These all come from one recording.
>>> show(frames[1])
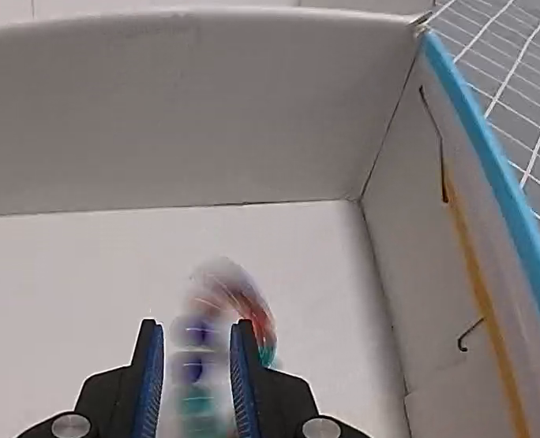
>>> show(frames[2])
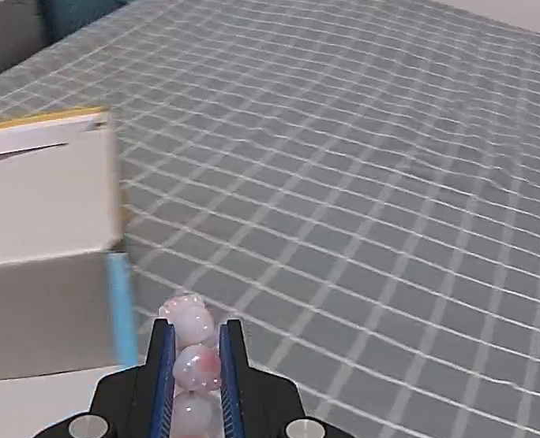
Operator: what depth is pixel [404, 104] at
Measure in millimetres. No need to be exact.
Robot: 732 millimeters
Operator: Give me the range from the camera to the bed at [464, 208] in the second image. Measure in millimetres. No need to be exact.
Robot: 539 millimeters
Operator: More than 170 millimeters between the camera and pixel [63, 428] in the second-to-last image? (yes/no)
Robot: no
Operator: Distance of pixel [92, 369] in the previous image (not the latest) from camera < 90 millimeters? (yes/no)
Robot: no
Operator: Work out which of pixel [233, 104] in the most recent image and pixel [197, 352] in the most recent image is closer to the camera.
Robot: pixel [197, 352] in the most recent image
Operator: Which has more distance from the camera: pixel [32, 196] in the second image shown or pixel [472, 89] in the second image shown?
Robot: pixel [472, 89] in the second image shown
